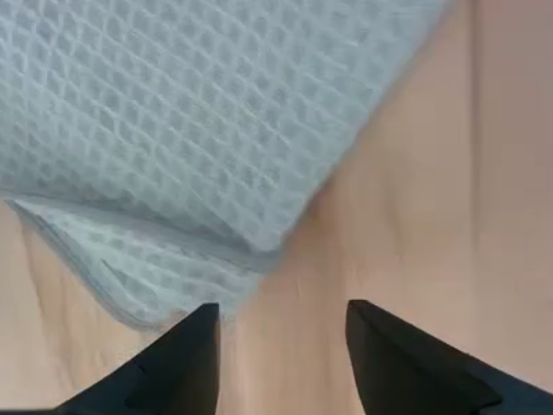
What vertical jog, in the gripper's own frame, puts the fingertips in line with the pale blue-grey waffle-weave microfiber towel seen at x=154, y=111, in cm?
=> up 4.5
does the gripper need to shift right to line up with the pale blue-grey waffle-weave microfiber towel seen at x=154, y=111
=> No.
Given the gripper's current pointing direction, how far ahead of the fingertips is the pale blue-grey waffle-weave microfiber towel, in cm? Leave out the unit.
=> 6.6
